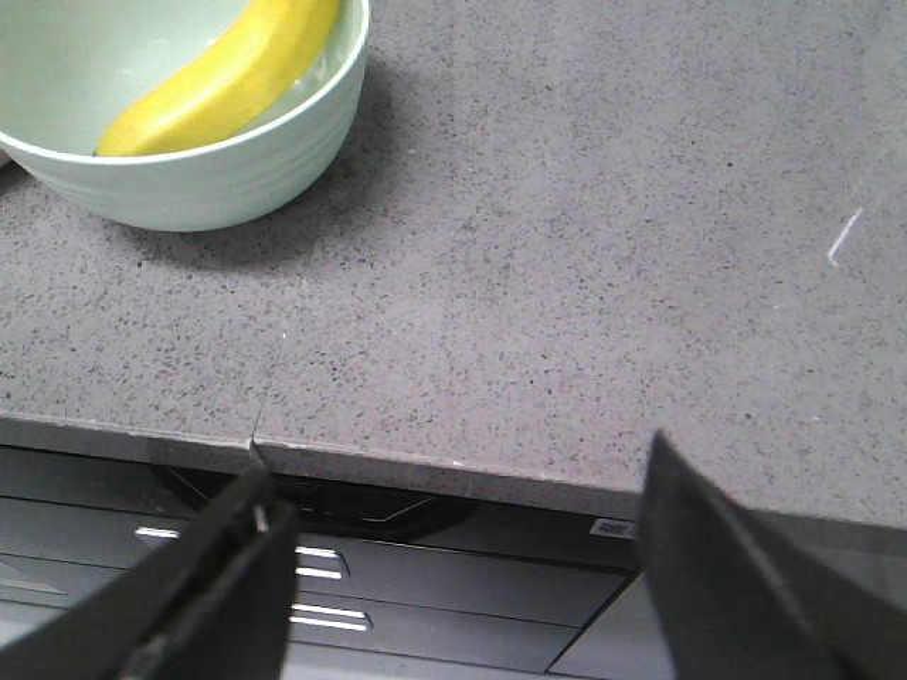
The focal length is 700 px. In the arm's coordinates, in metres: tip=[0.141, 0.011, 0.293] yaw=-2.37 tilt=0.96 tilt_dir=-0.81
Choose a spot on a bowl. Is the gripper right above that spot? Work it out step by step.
Bowl: at (214, 176)
Spot straight below the gripper: below the image
Error right in the image ≈ -0.104 m
Error up in the image ≈ 0.185 m
Image right, in the arm's axes = (cos(yaw), sin(yaw)) = (cos(-2.37), sin(-2.37)) = (-0.717, -0.697)
Image up, in the arm's axes = (-sin(yaw), cos(yaw)) = (0.697, -0.717)
Move = error right × image right + error up × image up = -0.104 × (-0.717, -0.697) + 0.185 × (0.697, -0.717) = (0.204, -0.060) m
New position = tip + move = (0.141, 0.011) + (0.204, -0.060) = (0.345, -0.049) m
Distance to move = √(0.204² + (-0.060)²) = 0.213 m
Lined up (within 0.02 m)? 0.213 ≥ 0.02, so no
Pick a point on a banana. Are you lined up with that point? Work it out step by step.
Banana: at (228, 78)
Spot straight below the gripper: below the image
Error right in the image ≈ -0.115 m
Error up in the image ≈ 0.266 m
Image right, in the arm's axes = (cos(yaw), sin(yaw)) = (cos(-2.37), sin(-2.37)) = (-0.717, -0.697)
Image up, in the arm's axes = (-sin(yaw), cos(yaw)) = (0.697, -0.717)
Move = error right × image right + error up × image up = -0.115 × (-0.717, -0.697) + 0.266 × (0.697, -0.717) = (0.268, -0.111) m
New position = tip + move = (0.141, 0.011) + (0.268, -0.111) = (0.409, -0.100) m
Distance to move = √(0.268² + (-0.111)²) = 0.290 m
Lined up (within 0.02 m)? 0.290 ≥ 0.02, so no
